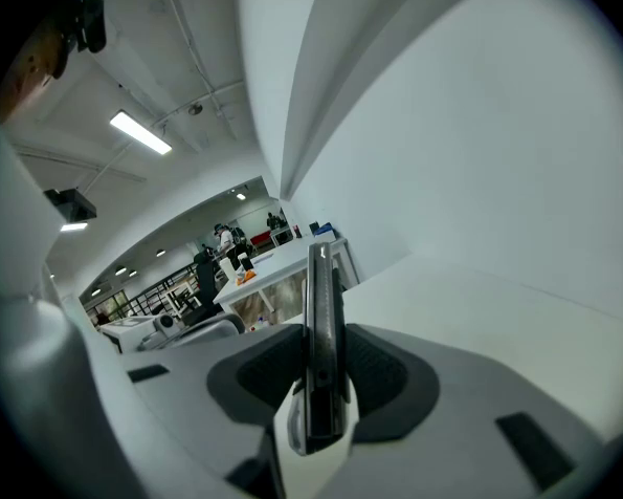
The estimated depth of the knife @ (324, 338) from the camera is ten centimetres.
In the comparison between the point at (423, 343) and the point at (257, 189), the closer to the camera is the point at (423, 343).
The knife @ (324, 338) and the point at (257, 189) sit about five hundred sixty-five centimetres from each other.
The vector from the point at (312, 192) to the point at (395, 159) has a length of one hundred two centimetres.
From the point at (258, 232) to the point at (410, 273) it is five hundred thirty-two centimetres.
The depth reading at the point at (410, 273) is forty-one centimetres.
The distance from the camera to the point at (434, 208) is thirty-five centimetres.
